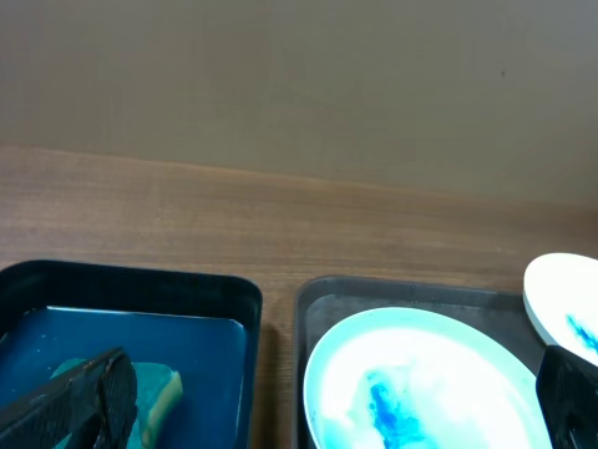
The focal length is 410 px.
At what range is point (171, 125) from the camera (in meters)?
0.56

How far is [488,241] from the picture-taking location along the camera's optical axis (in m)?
0.53

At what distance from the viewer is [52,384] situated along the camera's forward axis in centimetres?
7.5

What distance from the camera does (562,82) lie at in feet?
1.85

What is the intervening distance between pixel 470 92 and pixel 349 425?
49.1cm

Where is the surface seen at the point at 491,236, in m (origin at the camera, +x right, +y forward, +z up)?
(0.268, 0.539, -0.016)

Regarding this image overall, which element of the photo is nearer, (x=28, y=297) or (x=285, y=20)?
(x=28, y=297)

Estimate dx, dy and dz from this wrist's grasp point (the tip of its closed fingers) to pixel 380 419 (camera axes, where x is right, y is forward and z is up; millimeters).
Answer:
(47, 175, -99)

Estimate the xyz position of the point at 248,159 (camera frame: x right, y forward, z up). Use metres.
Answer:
(-0.071, 0.595, 0.094)

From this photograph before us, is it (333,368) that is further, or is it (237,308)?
(237,308)

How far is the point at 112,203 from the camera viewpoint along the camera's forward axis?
0.47 metres

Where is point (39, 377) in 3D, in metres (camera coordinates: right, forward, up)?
(-0.165, 0.273, -0.098)

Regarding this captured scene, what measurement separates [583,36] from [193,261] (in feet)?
1.97

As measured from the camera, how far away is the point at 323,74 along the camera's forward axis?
53.9cm

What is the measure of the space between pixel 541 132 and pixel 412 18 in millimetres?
283

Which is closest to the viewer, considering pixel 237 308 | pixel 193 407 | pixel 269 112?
pixel 193 407

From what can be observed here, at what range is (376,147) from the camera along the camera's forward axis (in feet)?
1.97

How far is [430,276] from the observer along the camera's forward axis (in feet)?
1.44

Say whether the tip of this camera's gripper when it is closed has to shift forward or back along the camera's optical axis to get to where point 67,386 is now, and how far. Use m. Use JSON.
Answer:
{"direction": "back", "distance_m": 0.019}

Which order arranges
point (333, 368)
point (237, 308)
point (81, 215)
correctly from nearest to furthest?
point (333, 368) → point (237, 308) → point (81, 215)

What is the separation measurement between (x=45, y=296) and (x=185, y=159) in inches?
12.21

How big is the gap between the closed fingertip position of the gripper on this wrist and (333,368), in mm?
216

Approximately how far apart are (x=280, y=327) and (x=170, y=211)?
8.48 inches

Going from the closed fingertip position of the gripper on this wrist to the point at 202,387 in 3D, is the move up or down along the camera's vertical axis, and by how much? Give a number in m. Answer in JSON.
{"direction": "down", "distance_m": 0.076}

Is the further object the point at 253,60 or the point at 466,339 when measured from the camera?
the point at 253,60

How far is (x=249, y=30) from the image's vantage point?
0.51 metres

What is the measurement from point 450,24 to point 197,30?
32.3 cm
